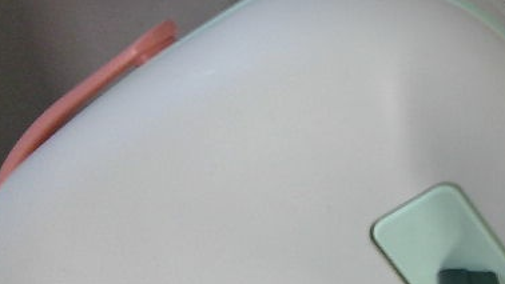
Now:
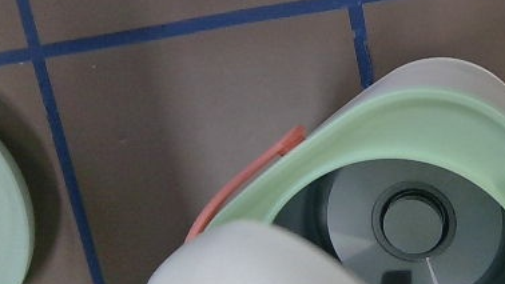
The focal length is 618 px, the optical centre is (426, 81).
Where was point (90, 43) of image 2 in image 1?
out of view
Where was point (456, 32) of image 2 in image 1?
out of view
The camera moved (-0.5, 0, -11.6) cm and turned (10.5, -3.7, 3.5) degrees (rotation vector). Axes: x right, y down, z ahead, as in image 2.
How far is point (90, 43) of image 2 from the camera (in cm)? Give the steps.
In image 1: out of view, so can't triangulate
Estimated depth ≈ 46.8 cm
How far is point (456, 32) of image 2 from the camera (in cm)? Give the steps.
In image 1: out of view, so can't triangulate
Estimated depth ≈ 44.1 cm
